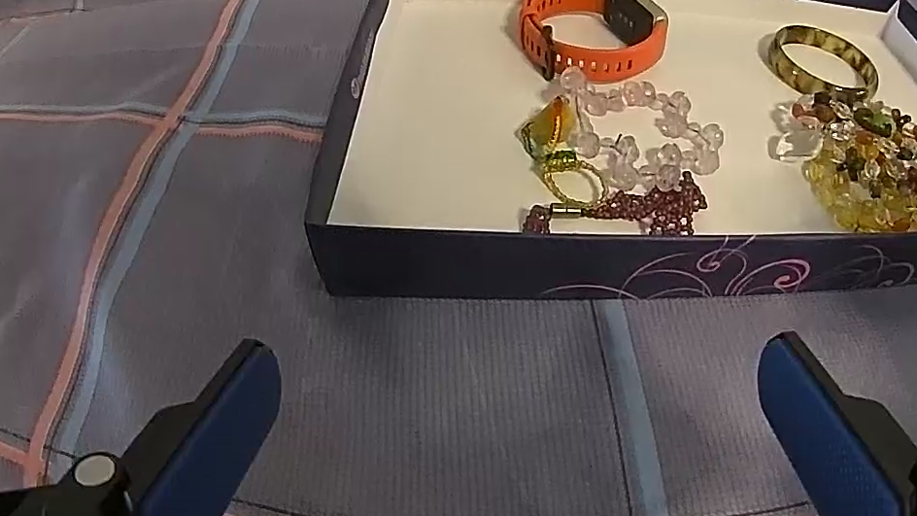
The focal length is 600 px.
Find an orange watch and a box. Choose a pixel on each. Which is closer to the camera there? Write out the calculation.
Orange watch: pixel (633, 18), depth: about 26.7 cm
Box: pixel (423, 176), depth: about 20.7 cm
Compare the depths: 20.7 < 26.7
Closer: box
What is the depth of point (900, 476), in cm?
6.3
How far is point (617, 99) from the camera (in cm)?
23.6
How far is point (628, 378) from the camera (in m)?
0.158
